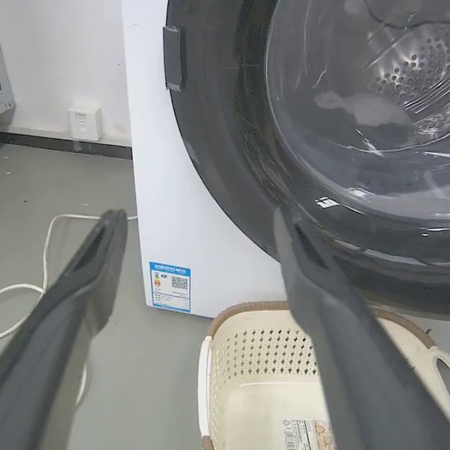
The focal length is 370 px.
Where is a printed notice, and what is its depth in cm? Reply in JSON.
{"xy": [168, 276], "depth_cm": 60.9}
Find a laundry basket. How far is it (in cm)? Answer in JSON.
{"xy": [265, 428], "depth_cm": 52.1}
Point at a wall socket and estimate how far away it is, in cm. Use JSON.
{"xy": [83, 115], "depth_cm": 110.7}
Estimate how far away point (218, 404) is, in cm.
53.2
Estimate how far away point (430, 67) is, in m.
0.387
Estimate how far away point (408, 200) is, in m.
0.447
